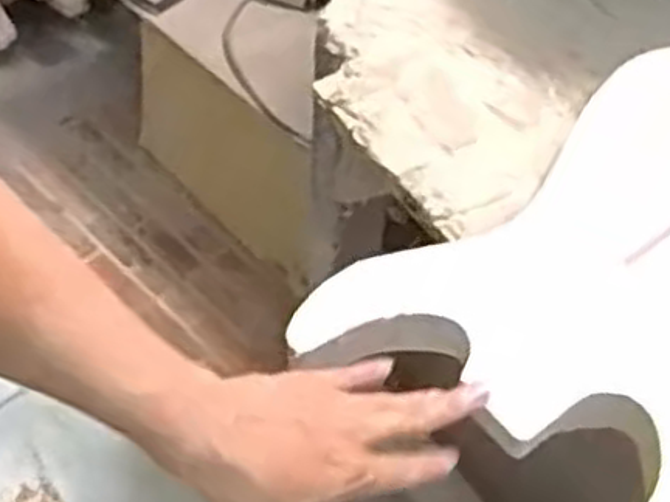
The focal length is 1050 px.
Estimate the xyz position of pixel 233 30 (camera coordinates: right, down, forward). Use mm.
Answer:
(-139, -304, 1466)

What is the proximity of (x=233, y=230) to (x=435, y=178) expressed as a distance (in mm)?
939

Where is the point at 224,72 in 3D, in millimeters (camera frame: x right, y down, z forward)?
(-147, -238, 1415)

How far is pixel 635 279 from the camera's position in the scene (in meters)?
0.70

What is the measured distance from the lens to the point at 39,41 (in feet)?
6.25

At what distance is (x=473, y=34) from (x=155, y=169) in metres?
0.99

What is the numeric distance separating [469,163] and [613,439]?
583 millimetres

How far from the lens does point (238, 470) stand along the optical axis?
1.748 ft

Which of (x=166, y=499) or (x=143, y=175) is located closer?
(x=166, y=499)

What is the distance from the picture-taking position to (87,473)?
140.0cm

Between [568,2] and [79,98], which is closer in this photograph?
[568,2]

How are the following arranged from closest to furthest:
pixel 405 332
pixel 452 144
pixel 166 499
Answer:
pixel 405 332 → pixel 452 144 → pixel 166 499

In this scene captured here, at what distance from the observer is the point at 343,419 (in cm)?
58.0

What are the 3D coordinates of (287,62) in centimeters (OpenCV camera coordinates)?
(-6.4, -25.6, 144.4)

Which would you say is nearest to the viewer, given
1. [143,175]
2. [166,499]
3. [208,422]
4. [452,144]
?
[208,422]

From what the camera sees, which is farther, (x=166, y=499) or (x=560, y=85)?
(x=166, y=499)

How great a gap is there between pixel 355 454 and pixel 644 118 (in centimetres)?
36.2

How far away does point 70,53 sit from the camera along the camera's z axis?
1.90 m

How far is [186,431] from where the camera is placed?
0.51 m

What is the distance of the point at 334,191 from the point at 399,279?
39.3 cm

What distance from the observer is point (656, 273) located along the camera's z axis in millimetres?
701

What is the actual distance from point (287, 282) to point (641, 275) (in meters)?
0.94

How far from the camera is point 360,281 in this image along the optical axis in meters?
0.67
